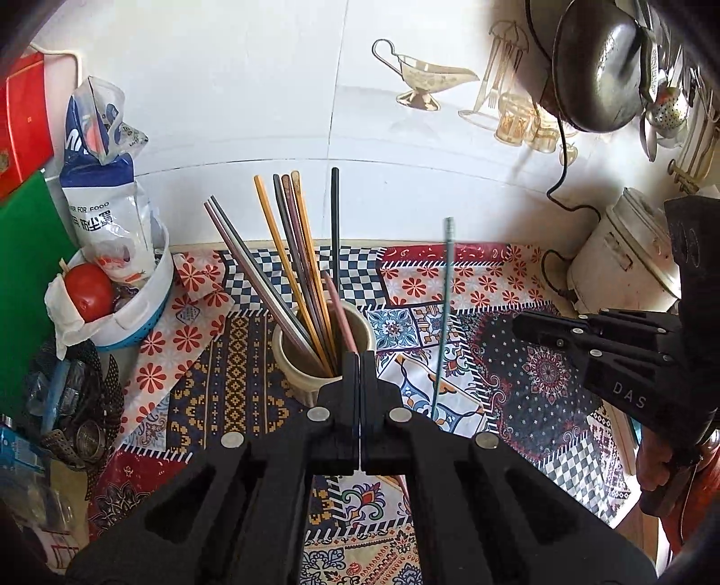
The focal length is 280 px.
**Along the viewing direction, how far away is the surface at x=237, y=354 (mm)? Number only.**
310

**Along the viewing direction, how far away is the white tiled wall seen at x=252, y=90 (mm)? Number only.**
226

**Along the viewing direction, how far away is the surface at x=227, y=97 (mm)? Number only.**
224

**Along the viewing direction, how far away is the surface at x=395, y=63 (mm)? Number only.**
225

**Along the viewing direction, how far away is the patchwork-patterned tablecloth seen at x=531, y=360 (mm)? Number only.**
362

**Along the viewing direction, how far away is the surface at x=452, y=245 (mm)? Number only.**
427

